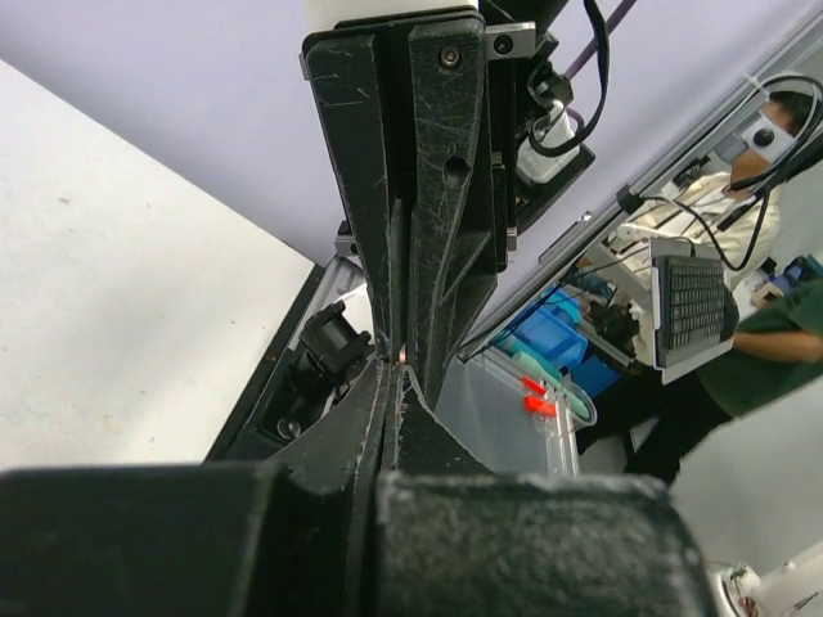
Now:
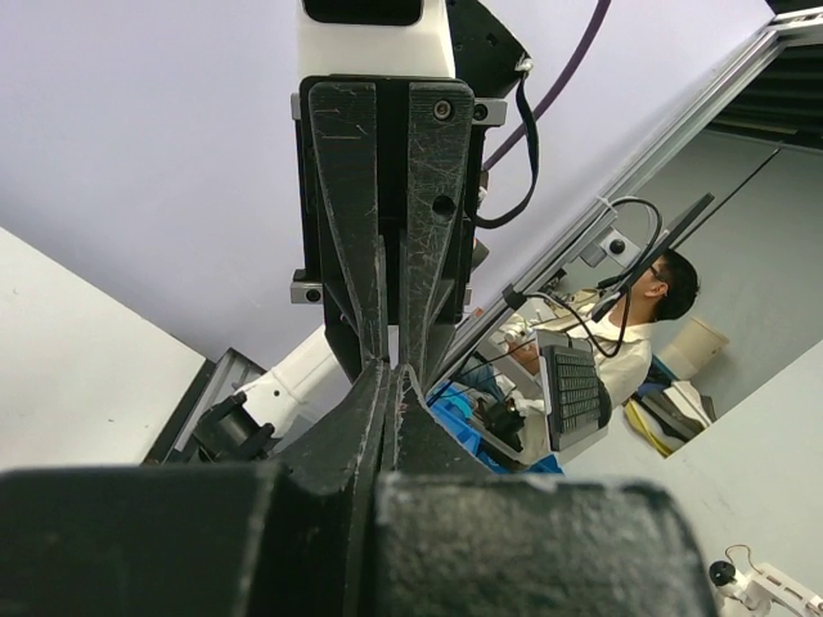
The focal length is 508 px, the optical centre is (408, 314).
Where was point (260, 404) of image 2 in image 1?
[358, 313]
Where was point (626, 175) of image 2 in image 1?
[787, 45]
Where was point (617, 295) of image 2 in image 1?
[752, 199]
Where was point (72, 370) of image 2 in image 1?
[199, 277]
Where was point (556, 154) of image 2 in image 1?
[693, 26]
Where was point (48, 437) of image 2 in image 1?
[184, 336]
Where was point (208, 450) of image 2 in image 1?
[314, 353]
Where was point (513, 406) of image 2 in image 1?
[629, 310]
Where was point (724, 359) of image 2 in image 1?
out of view
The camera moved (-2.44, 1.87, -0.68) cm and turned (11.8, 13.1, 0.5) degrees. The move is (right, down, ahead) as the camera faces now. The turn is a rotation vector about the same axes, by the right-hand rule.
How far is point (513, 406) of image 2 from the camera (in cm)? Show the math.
Match in image 1: (629, 310)
Lens distortion: small
With the camera's turn undone = (629, 310) rotated by (-11.8, -13.1, -0.5) degrees = (504, 412)
Parallax in x = 504 - 513 = -9 px, too small to triangulate
Depth by eye ≈ 160.1 cm
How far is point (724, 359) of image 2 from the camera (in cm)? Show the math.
Match in image 1: out of view, so can't triangulate
Depth by eye ≈ 286.0 cm
